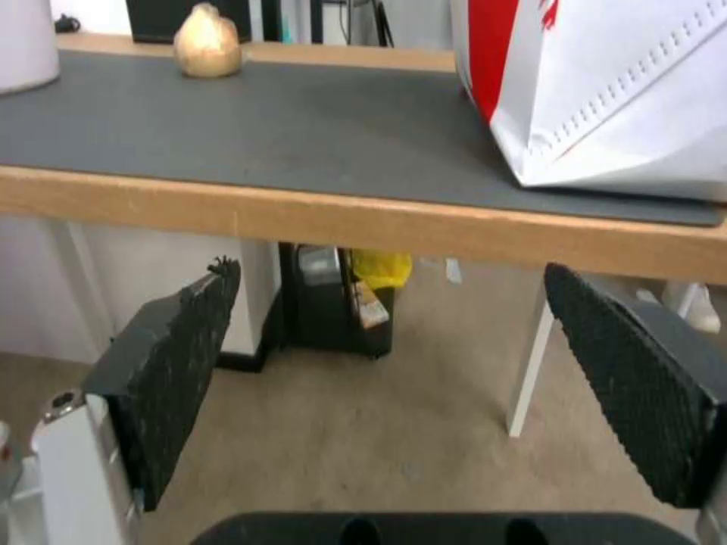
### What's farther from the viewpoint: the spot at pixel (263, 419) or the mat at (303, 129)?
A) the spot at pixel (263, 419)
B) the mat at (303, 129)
A

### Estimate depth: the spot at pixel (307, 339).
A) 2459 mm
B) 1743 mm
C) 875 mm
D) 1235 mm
D

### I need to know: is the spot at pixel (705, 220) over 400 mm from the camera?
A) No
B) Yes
A

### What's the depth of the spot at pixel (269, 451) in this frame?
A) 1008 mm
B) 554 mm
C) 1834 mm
A

